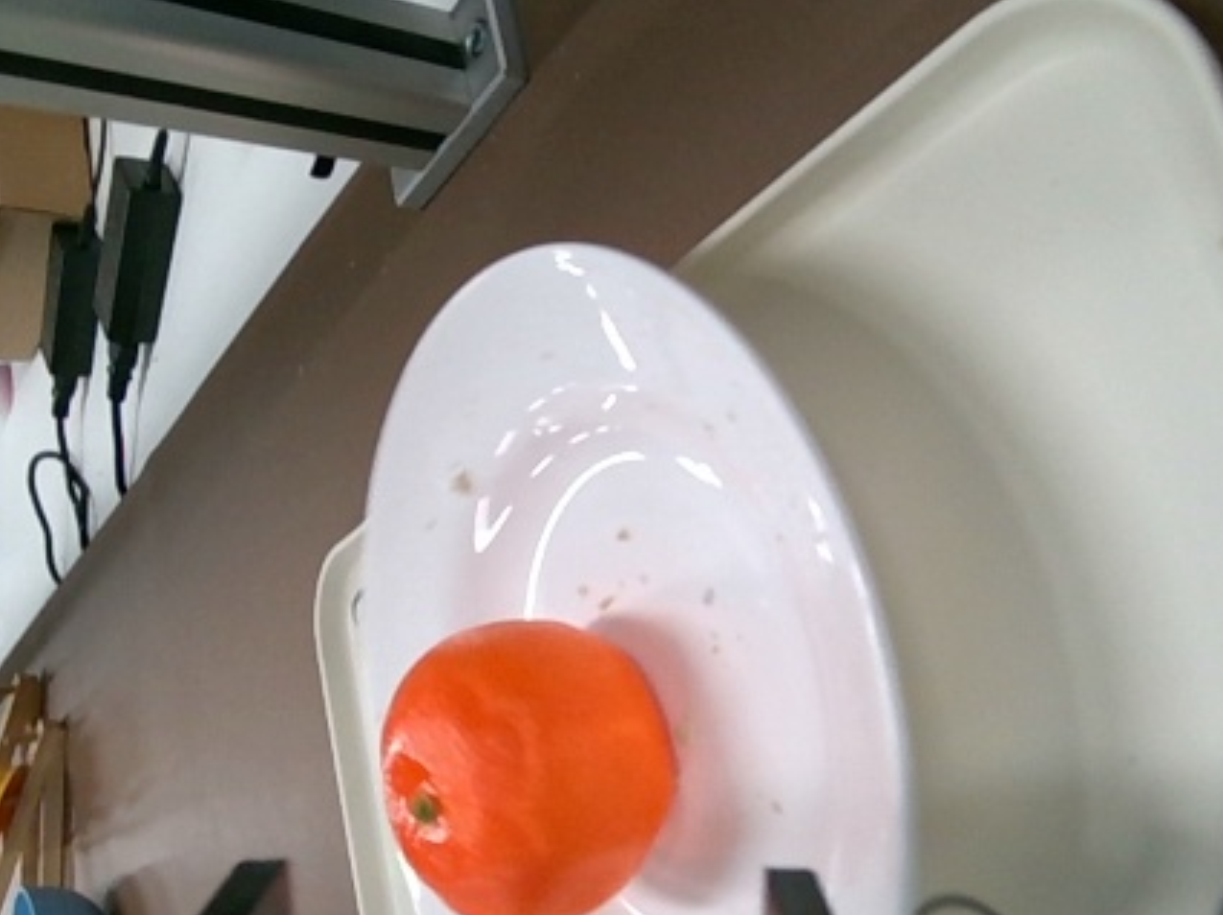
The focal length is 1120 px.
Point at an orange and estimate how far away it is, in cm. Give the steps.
Location: (525, 735)
Endpoints: (384, 774), (674, 774)
Apparent span = 674 - 384 = 290 px
Real span ≈ 6.9 cm
Depth = focal length × real span / apparent span = 1120 × 6.9 / 290 = 26.6 cm
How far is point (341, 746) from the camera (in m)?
0.447
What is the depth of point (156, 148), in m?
0.636
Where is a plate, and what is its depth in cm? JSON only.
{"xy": [594, 464], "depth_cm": 31.4}
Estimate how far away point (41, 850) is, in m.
0.915
